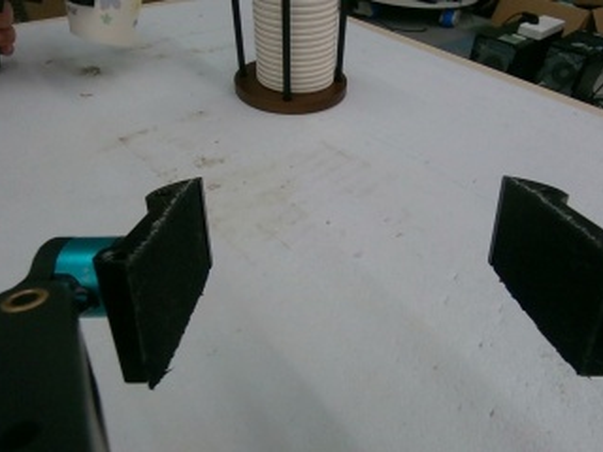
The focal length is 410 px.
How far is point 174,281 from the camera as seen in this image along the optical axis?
0.089 meters

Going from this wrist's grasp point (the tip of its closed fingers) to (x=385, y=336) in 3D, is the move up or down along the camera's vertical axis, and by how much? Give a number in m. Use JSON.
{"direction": "down", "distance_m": 0.045}

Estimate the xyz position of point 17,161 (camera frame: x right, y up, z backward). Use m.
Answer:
(-0.202, 0.046, -0.298)

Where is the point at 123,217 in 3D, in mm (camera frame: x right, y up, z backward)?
(-109, 5, -256)

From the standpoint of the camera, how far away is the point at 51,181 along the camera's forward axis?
11.05 inches

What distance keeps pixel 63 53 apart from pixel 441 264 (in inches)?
17.52

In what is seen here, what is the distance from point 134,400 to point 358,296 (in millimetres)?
114

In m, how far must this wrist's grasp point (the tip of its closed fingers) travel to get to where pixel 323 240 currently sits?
0.133

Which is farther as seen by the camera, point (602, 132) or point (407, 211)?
point (602, 132)

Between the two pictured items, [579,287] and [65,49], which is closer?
[579,287]

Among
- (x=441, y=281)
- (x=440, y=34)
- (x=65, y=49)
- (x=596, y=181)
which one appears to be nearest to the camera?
(x=441, y=281)

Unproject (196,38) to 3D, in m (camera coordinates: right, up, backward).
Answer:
(-0.123, 0.223, -0.489)

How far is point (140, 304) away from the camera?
7.4 centimetres

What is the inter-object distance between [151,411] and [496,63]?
1.663 metres

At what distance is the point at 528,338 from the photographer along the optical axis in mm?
198

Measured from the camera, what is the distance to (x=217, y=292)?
21.5 cm

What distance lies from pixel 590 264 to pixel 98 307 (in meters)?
0.095

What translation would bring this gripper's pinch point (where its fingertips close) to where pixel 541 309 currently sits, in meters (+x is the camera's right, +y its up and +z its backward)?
(0.041, -0.010, 0.022)

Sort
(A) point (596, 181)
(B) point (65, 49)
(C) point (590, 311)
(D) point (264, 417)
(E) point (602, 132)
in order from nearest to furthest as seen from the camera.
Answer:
(C) point (590, 311)
(D) point (264, 417)
(A) point (596, 181)
(E) point (602, 132)
(B) point (65, 49)

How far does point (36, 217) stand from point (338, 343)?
199 millimetres

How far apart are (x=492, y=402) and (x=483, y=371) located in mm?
14

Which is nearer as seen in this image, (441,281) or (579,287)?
(579,287)

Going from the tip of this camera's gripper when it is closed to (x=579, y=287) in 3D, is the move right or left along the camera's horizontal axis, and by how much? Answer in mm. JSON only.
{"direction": "right", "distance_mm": 41}

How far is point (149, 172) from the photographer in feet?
0.956

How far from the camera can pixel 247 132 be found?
0.334 m

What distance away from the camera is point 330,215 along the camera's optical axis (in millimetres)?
261

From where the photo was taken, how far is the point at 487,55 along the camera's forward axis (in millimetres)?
1487
